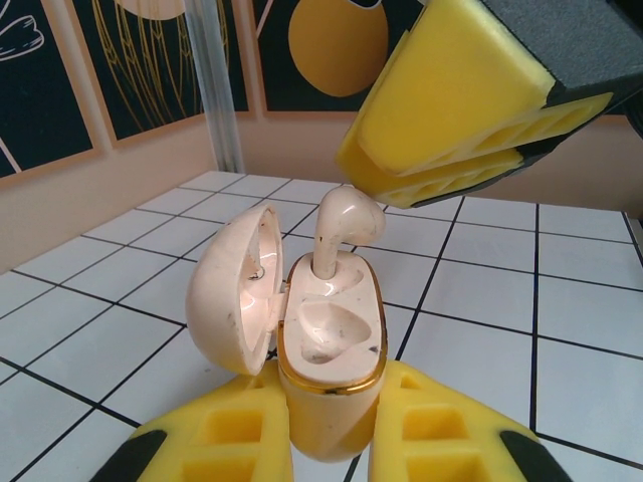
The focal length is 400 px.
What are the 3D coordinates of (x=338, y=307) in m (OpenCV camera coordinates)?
(0.004, 0.014, 0.087)

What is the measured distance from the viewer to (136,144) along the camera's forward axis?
0.65 m

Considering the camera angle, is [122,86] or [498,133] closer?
[498,133]

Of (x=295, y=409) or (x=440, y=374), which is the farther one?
(x=440, y=374)

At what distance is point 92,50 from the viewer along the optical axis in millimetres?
564

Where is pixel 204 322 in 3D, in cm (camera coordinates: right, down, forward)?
(-2.1, 1.5, 7.2)

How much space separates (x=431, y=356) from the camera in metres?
0.33

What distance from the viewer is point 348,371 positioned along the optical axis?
0.07 meters

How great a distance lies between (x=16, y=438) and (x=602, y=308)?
19.30 inches

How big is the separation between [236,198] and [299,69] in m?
0.26

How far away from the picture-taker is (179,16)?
0.69 meters

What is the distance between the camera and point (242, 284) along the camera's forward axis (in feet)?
0.28

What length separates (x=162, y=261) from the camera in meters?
0.50

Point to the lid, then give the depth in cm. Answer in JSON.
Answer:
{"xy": [236, 301], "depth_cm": 7.1}

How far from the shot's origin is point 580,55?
8.4 centimetres

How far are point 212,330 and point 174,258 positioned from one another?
459 mm

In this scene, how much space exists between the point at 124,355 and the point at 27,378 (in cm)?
7.9

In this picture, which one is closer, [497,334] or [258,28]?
[497,334]
